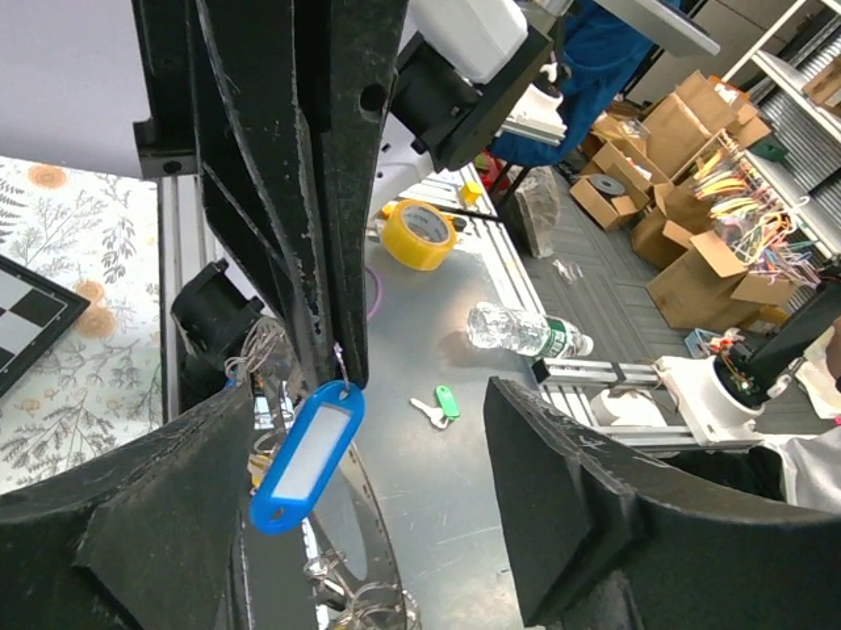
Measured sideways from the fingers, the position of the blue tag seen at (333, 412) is 1.0 cm left.
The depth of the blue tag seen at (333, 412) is 15.8 cm.
